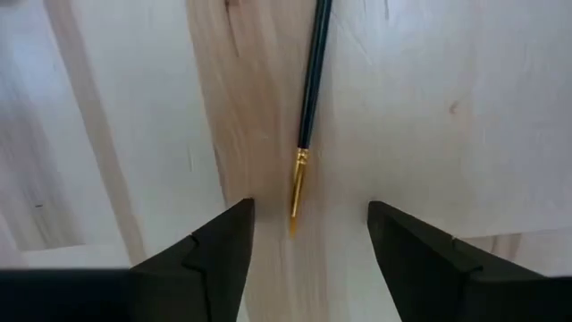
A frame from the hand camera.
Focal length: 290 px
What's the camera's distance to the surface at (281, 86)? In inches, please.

3.6 in

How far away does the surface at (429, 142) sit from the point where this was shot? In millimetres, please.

97 mm

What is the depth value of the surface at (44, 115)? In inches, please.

3.8 in

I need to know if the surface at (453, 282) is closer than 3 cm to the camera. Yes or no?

no

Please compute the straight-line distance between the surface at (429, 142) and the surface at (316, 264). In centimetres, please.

6.1 cm

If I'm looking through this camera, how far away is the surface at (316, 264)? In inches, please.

4.5 in

